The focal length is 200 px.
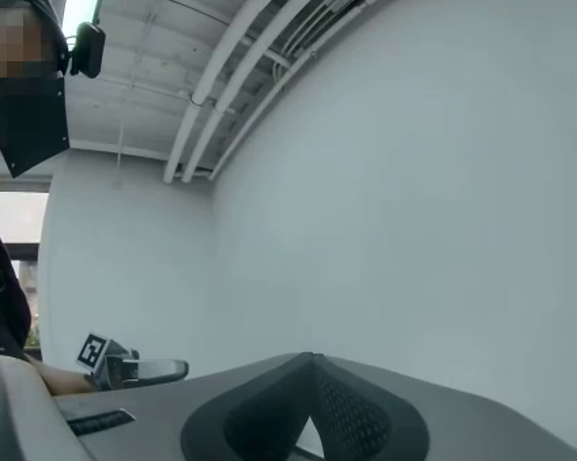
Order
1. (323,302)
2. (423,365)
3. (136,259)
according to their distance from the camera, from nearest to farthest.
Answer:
(423,365)
(323,302)
(136,259)

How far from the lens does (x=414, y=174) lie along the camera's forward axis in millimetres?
1128

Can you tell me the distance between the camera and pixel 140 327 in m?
2.178

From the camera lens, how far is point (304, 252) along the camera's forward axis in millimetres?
1775

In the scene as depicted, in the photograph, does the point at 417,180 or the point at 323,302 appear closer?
the point at 417,180

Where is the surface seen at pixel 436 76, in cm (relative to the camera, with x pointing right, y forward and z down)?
(94.3, 98.9, -105.4)

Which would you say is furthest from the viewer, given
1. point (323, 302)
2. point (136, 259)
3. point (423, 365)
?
point (136, 259)

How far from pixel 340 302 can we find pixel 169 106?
3.178m

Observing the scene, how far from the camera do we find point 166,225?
113.21 inches

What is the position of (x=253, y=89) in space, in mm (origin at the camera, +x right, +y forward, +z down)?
(-522, 2622, -2002)

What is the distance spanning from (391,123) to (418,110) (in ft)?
0.669

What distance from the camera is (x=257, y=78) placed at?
8.154ft

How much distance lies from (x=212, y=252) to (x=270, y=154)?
1.765 metres

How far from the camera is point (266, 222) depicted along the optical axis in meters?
2.227

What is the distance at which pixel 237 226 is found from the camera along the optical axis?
2683 millimetres

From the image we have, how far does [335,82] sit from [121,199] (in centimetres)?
310.9

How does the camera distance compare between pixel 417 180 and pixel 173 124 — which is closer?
pixel 417 180

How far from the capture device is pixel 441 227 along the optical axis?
3.247ft

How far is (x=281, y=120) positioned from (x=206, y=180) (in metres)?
1.953

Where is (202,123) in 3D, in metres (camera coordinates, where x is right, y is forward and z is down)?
(-1.308, 2.834, -1.611)

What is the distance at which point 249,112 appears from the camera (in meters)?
2.711

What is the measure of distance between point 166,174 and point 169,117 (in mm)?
826

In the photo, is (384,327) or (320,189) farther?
(320,189)
